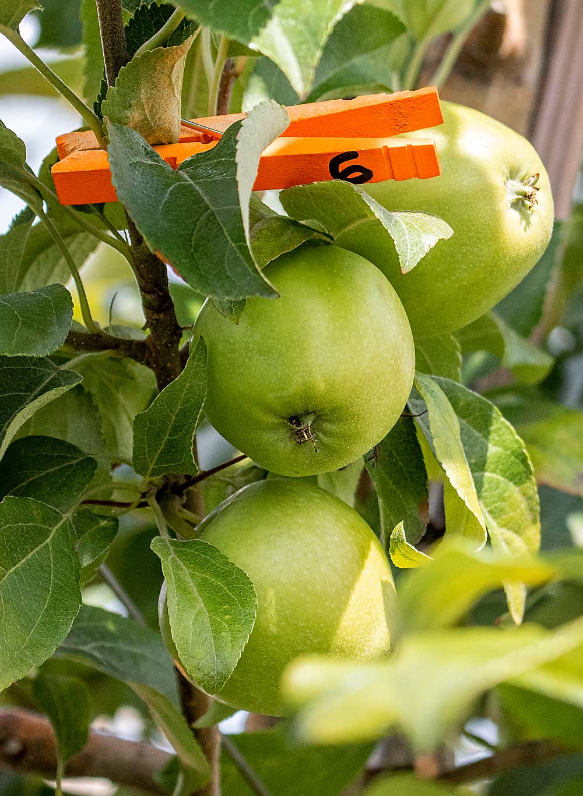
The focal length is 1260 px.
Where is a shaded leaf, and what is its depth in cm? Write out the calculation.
Location: (483, 466)
Edge pixels: (439, 378), (521, 615)
Size in the image = √((521 - 439)² + (615 - 378)²) = 251 px
Actual size ≈ 5.3 cm
Distance from the camera = focal length · actual size / size in the image = 1260 · 5.3 / 251 = 26.6 cm
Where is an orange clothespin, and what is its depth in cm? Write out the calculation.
Location: (294, 151)
Edge pixels: (52, 170), (441, 123)
Size in the image = √((441 - 52)² + (170 - 123)²) = 392 px
Actual size ≈ 7.2 cm
Distance from the camera = focal length · actual size / size in the image = 1260 · 7.2 / 392 = 23.1 cm
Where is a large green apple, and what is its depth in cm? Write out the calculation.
Location: (300, 584)
Edge pixels: (283, 713), (295, 479)
Size in the image = √((295 - 283)² + (713 - 479)²) = 234 px
Actual size ≈ 4.3 cm
Distance from the camera = focal length · actual size / size in the image = 1260 · 4.3 / 234 = 23.2 cm
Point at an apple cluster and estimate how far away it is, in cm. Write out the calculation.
Location: (352, 389)
Edge pixels: (218, 695), (476, 112)
Size in the image = √((476 - 218)² + (695 - 112)²) = 638 px
Actual size ≈ 11.5 cm
Distance from the camera = focal length · actual size / size in the image = 1260 · 11.5 / 638 = 22.7 cm
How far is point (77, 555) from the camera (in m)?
0.24
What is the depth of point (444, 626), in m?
0.13
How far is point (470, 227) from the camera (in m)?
0.25
